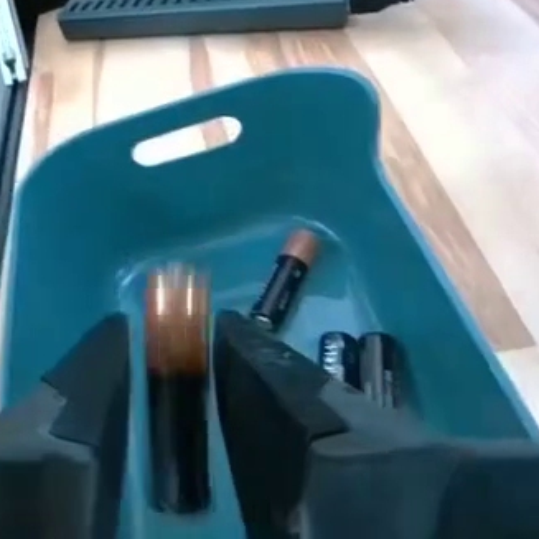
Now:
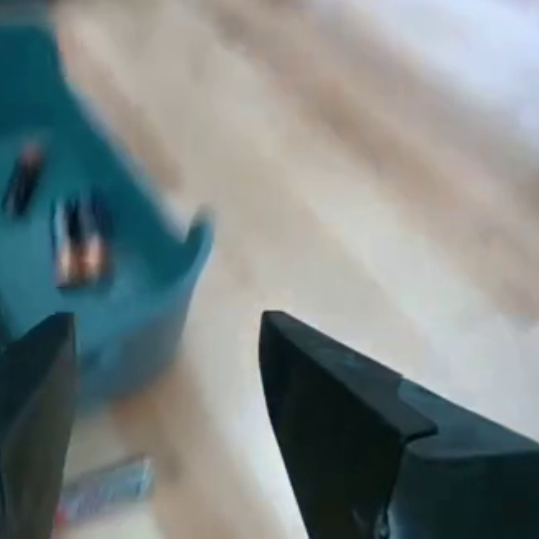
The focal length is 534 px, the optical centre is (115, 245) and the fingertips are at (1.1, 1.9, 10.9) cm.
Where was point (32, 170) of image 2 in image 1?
[297, 273]
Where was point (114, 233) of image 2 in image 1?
[412, 399]
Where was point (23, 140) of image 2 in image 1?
[297, 226]
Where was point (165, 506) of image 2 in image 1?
out of view
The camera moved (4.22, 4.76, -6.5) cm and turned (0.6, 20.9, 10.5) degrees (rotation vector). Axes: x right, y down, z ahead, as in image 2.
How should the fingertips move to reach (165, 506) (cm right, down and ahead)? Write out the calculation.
Match in image 1: out of view, so can't triangulate
Depth ≈ 20.7 cm
Right of the camera = (x − centre x) × depth ÷ focal length = (165 − 115) × 20.7 ÷ 534 = 1.9 cm
Down from the camera = (y − centre y) × depth ÷ focal length = (506 − 245) × 20.7 ÷ 534 = 10.1 cm
From the fingertips = (right, down, depth) − fingertips = (1.9, 10.1, 20.7) − (1.1, 1.9, 10.9) = (0.8, 8.2, 9.8) cm
Between the fingers? no
